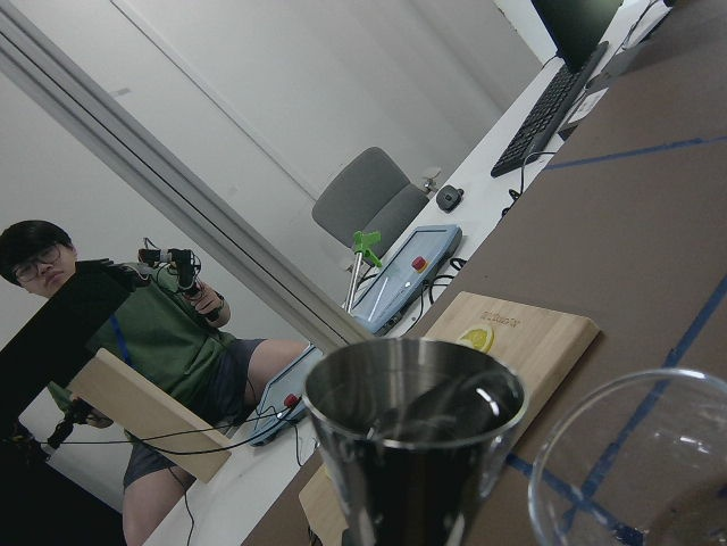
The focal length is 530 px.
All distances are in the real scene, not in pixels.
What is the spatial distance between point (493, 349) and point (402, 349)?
34.0cm

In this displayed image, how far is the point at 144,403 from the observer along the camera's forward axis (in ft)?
4.001

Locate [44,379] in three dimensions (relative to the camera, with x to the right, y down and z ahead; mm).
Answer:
(-698, 226, 1152)

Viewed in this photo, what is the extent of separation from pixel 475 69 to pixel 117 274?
1.965m

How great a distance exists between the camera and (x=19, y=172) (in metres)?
2.245

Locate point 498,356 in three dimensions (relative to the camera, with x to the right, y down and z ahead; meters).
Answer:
(0.135, 0.081, 0.532)

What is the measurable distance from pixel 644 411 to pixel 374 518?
104mm

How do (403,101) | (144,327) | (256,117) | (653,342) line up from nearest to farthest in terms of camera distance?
(653,342) → (144,327) → (256,117) → (403,101)

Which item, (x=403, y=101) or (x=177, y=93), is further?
(x=403, y=101)

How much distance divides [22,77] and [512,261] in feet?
1.992

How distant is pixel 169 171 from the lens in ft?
2.039

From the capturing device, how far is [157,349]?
1.632 metres

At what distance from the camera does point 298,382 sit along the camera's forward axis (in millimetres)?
1174

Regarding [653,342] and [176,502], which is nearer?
[653,342]

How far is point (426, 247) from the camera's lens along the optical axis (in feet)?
3.807

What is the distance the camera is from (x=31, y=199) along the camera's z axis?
2263 mm

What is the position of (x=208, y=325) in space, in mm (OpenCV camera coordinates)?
(-505, 162, 1716)

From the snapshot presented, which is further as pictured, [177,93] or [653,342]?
[177,93]

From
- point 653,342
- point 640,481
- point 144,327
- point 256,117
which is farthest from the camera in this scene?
point 256,117

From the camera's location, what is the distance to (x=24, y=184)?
2.253 meters

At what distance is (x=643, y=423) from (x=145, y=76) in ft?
8.568

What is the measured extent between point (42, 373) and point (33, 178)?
146.9cm

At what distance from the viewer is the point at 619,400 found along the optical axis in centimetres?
18.8
